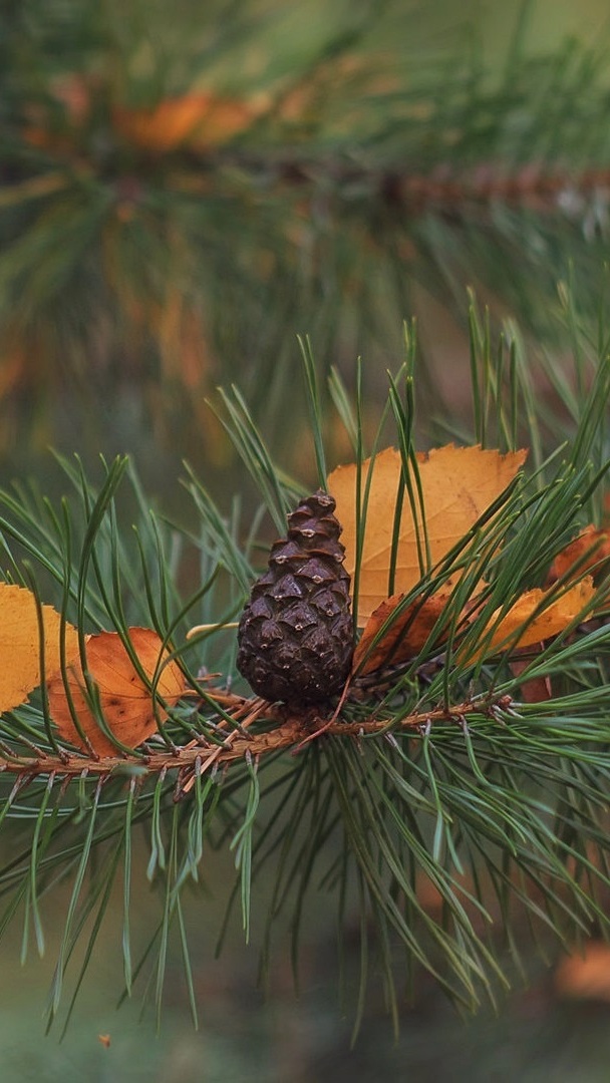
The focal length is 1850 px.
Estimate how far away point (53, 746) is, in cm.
39.0
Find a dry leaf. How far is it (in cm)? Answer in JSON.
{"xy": [441, 504], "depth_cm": 41.7}
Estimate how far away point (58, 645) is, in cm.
39.9
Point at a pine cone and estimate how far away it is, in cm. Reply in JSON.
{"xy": [300, 613], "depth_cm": 39.8}
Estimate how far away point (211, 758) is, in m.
0.400
